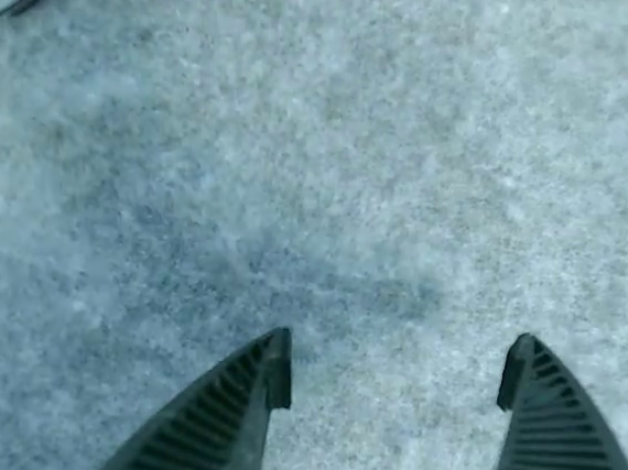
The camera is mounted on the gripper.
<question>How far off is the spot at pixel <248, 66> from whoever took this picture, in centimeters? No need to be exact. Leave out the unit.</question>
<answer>17</answer>
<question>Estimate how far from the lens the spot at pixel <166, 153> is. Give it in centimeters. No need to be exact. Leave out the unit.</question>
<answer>16</answer>
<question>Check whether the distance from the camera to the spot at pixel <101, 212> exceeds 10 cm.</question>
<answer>Yes</answer>
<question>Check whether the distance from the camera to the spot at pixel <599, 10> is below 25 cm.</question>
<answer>Yes</answer>
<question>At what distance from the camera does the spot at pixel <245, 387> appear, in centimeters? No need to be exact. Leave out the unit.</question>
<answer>10</answer>
